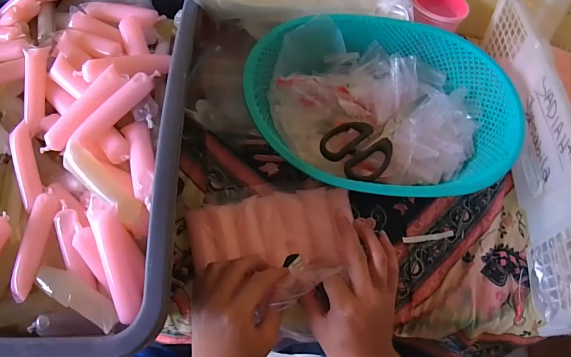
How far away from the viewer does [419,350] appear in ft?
1.61

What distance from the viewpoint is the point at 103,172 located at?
378mm

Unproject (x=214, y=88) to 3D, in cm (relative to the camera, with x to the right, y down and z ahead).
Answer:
(-8.7, -11.6, 50.5)

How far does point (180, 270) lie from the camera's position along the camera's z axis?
16.84 inches

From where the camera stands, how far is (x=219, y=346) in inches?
13.47

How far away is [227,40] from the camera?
0.55 m

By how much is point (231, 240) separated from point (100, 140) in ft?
0.59

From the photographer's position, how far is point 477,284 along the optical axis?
427 millimetres

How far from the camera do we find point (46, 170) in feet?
1.36

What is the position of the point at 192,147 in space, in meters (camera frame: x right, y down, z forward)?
(-0.113, -0.039, 0.498)

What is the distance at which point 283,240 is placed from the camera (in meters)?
0.43

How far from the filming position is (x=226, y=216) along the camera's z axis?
441 millimetres

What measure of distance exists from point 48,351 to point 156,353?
1.033 ft

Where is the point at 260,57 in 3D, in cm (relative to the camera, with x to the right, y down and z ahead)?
(-2.5, -13.5, 44.1)

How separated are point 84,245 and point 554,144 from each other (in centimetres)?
50.1

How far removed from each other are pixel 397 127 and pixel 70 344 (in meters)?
0.41
